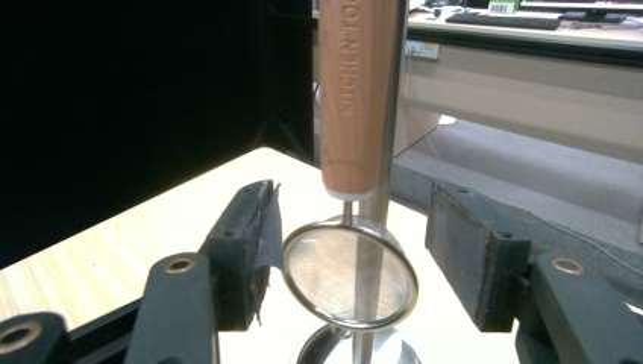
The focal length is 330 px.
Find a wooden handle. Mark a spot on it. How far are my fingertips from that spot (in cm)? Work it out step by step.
Where the fingertips would meet: pixel (346, 201), depth ≈ 11.2 cm
Wooden handle: pixel (355, 20), depth ≈ 9.2 cm
Ahead = object depth − fingertip depth = 9.2 − 11.2 = -2.0 cm
Right of the fingertips ≈ 0.1 cm
Down from the fingertips ≈ -5.2 cm
Straight-line distance = √(ahead² + right² + down²) = √((-2.0)² + 0.1² + (-5.2)²) = 5.6 cm
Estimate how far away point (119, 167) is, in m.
1.063
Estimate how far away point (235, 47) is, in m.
1.247
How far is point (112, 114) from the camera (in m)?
0.992
